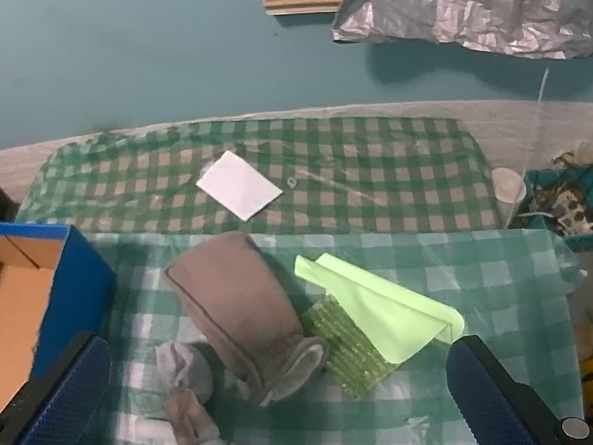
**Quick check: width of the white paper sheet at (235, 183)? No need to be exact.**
4in

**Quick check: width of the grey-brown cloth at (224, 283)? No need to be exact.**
4in

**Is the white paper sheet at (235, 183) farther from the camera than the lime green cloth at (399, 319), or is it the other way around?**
the white paper sheet

